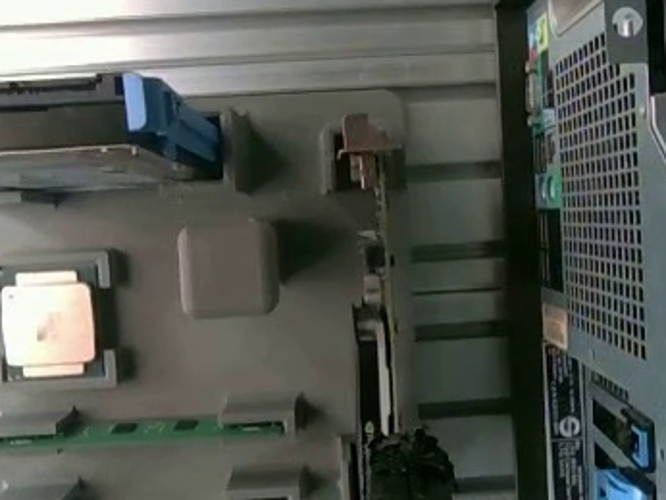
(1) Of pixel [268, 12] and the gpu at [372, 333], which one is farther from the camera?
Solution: pixel [268, 12]
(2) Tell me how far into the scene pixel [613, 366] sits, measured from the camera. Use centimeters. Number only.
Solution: 26.5
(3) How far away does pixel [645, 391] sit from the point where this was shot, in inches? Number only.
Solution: 9.3
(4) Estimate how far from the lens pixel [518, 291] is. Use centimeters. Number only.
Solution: 36.2
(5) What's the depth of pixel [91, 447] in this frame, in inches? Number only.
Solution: 13.7
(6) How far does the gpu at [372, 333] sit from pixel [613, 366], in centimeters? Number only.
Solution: 9.2
